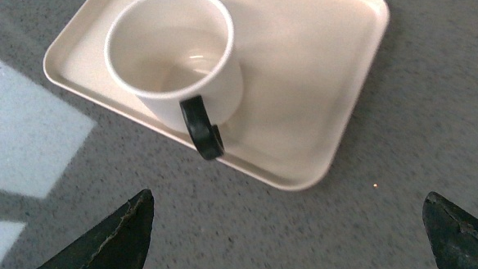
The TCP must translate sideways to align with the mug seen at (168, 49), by 0.10 meters to the left.
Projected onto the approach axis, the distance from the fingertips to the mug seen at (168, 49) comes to 0.22 meters.
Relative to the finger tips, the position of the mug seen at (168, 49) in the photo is higher.
